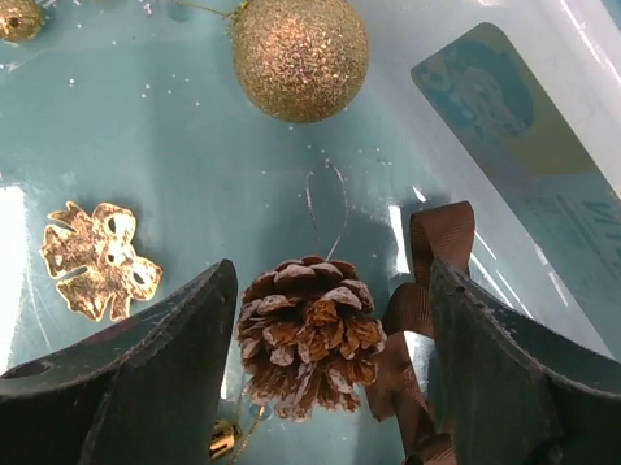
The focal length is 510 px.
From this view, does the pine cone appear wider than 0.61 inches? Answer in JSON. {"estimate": true}
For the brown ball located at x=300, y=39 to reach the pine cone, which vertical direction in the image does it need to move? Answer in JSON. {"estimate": "down"}
